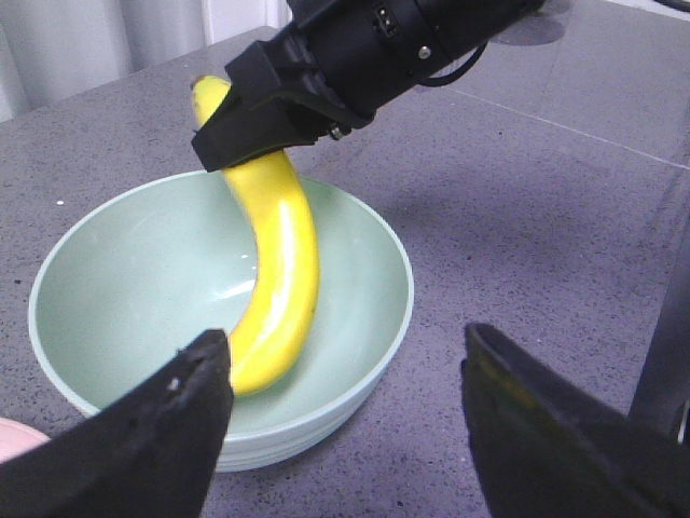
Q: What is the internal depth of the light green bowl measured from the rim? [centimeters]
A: 8.8 centimetres
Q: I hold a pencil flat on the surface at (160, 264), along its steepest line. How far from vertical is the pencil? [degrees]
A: 24 degrees
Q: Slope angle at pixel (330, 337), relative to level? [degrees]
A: 42 degrees
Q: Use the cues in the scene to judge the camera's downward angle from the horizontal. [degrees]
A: 43 degrees
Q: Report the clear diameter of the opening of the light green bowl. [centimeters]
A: 18.3 centimetres
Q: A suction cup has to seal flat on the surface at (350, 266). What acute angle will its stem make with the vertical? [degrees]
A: 67 degrees
